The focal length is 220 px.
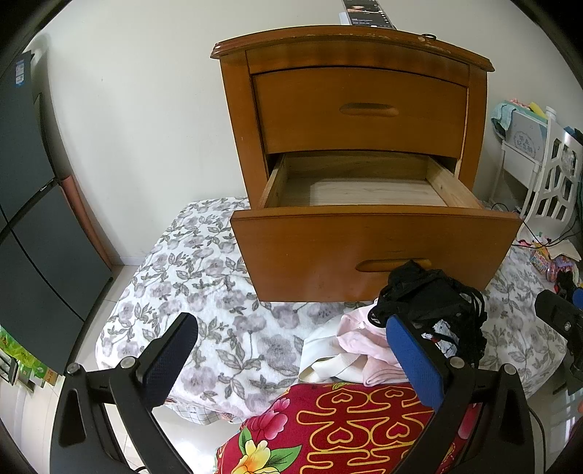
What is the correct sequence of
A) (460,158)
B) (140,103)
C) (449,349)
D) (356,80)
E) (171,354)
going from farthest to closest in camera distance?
(140,103) → (460,158) → (356,80) → (449,349) → (171,354)

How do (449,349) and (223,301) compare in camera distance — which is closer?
(449,349)

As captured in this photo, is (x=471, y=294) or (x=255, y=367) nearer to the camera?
(x=471, y=294)

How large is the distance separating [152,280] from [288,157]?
1.619 ft

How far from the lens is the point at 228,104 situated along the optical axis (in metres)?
0.303

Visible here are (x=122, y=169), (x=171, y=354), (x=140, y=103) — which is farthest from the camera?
(x=122, y=169)

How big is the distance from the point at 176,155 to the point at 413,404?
100.6cm

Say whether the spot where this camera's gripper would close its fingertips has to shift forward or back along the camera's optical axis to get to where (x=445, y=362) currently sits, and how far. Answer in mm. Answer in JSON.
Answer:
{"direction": "back", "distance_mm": 69}

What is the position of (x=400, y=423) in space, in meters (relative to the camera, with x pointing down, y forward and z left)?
(0.153, 0.134, -0.096)

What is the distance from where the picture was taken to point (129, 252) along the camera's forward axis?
1218 millimetres

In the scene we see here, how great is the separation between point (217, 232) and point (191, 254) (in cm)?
11.3

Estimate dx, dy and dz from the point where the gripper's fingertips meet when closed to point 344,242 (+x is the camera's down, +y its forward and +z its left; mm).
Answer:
(-43, 104, -57)

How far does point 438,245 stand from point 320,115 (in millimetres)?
264

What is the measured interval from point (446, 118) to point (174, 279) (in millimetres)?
718

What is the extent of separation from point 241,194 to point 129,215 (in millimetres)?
719

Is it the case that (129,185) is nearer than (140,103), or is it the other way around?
(140,103)

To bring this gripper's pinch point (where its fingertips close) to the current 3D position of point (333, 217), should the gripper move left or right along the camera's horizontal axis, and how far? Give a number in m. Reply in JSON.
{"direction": "right", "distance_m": 0.041}

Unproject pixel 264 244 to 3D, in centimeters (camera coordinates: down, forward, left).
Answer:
(-0.7, 24.6, 2.9)

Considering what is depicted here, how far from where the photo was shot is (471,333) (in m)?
0.165

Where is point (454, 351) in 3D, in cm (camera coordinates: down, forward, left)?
(11.0, 17.7, -17.8)

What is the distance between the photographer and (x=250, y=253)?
25.8 cm

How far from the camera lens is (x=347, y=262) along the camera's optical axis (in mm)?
254

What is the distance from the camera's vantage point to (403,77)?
0.799 ft

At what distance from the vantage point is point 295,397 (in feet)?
0.664

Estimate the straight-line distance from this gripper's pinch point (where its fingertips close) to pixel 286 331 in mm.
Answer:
301

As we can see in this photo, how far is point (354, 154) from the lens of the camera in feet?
1.479

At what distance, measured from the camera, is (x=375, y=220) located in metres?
0.211
